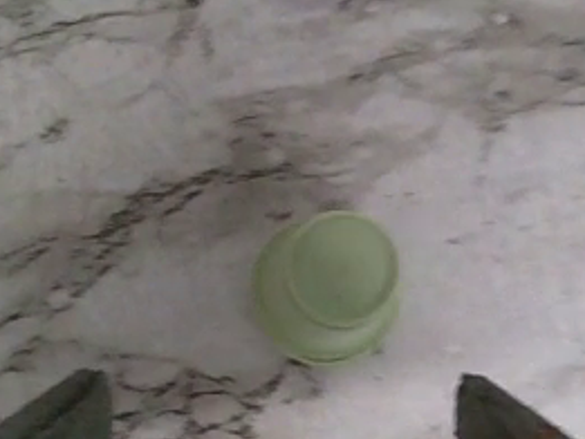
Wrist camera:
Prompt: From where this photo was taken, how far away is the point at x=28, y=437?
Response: Close to 10.8 cm.

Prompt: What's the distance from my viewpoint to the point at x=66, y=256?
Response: 22.4 cm, roughly.

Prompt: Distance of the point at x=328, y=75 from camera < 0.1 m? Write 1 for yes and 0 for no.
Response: 0

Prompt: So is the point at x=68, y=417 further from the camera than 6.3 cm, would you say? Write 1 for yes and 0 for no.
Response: 1

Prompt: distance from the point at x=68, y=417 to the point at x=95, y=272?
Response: Around 10.7 cm, point to point.

